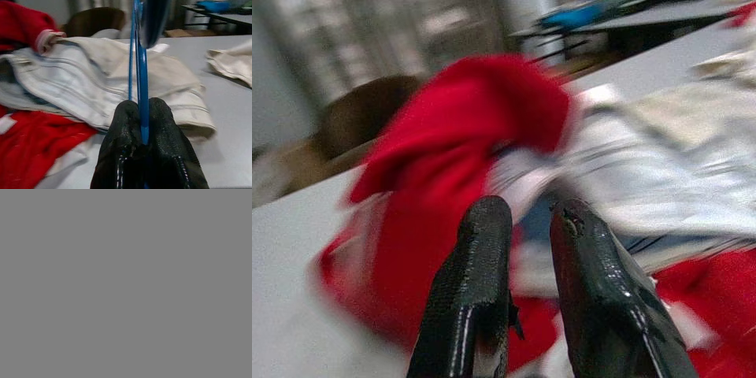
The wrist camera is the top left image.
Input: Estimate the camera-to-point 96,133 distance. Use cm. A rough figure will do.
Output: 21 centimetres
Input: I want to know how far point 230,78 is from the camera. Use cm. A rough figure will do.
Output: 36 centimetres
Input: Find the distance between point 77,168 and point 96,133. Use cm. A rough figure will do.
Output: 5 centimetres
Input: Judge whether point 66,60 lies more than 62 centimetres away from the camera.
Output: No
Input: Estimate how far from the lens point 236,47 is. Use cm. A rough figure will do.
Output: 42 centimetres
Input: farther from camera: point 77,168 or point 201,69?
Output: Point 201,69
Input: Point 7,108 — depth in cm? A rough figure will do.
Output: 24 centimetres
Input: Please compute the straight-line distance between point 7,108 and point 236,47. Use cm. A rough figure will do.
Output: 49 centimetres
